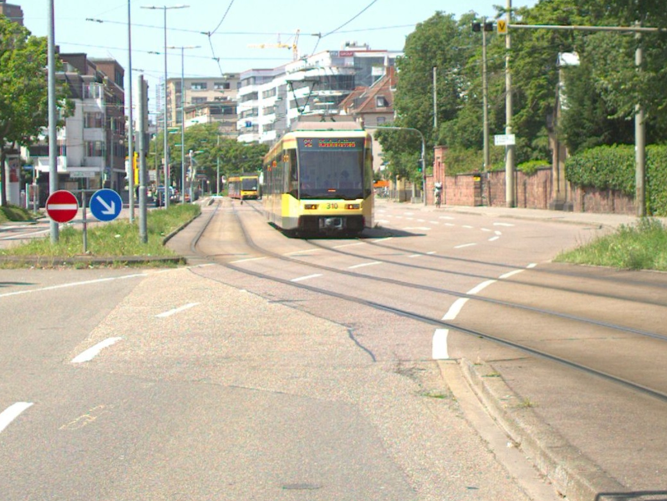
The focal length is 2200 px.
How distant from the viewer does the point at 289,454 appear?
11926mm

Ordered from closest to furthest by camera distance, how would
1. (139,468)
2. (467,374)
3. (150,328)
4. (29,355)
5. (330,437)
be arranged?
(139,468), (330,437), (467,374), (29,355), (150,328)

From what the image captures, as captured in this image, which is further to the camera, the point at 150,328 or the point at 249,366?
the point at 150,328

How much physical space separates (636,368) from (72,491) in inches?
265

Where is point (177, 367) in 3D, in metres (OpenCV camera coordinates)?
(-1.24, 0.92, 17.57)

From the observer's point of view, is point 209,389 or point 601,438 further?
point 209,389

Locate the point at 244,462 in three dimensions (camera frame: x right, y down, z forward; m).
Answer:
(-0.47, 1.11, 11.70)

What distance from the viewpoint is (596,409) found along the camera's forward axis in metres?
13.3

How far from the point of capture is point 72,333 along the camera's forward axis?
70.4 ft

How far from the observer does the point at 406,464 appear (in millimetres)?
11621

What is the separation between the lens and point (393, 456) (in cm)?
1197

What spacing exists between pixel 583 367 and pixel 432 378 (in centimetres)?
119

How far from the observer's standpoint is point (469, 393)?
606 inches

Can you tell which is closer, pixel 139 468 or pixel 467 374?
pixel 139 468

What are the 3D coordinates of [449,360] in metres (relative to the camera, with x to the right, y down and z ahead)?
(0.93, 0.88, 17.80)

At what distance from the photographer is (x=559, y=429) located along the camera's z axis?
12.1 metres

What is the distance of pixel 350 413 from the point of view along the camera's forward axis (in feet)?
47.0

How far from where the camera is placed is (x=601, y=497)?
32.1ft

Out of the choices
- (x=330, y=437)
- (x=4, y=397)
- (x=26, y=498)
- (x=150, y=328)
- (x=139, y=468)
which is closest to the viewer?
(x=26, y=498)

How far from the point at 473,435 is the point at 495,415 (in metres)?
1.19

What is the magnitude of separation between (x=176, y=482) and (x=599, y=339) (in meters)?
9.06

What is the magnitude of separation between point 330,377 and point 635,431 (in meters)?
4.68

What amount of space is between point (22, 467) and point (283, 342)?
833 cm
